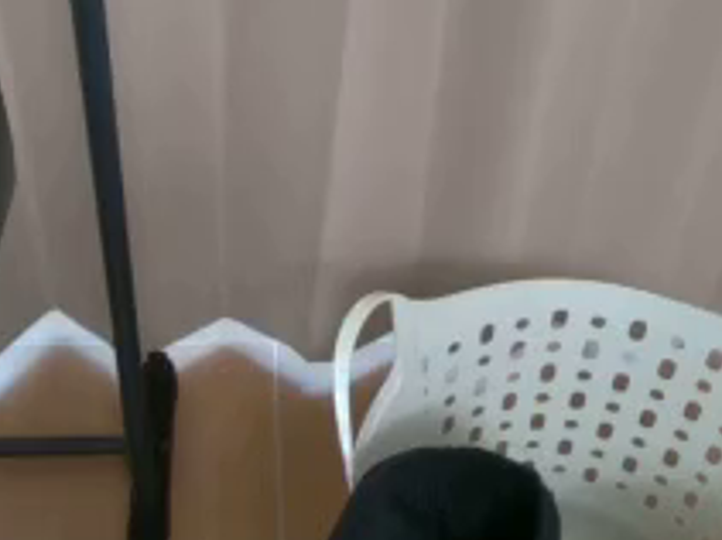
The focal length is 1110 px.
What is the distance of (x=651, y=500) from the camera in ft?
3.642

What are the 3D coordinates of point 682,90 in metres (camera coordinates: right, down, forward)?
(0.313, -0.174, 1.074)

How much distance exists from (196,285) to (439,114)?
14.10 inches

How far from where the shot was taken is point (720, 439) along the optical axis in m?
1.029

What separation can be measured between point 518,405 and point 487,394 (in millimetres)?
42

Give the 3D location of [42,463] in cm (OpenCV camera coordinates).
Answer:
(-34.1, 20.7, 121.1)

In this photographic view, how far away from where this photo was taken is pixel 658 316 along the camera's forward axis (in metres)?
1.002

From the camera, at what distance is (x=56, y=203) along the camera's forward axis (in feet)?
3.844

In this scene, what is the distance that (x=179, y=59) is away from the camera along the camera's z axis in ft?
3.356

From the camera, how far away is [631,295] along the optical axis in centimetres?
98.8

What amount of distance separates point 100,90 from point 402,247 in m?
0.526

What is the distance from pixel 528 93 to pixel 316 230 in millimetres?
267

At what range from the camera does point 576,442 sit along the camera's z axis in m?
1.108

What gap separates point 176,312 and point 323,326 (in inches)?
6.59

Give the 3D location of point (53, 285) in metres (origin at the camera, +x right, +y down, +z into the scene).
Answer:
(-0.352, 0.017, 1.276)

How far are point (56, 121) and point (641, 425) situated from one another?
636mm

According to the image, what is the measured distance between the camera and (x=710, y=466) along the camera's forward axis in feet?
3.445

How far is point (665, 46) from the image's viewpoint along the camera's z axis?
103.3 cm
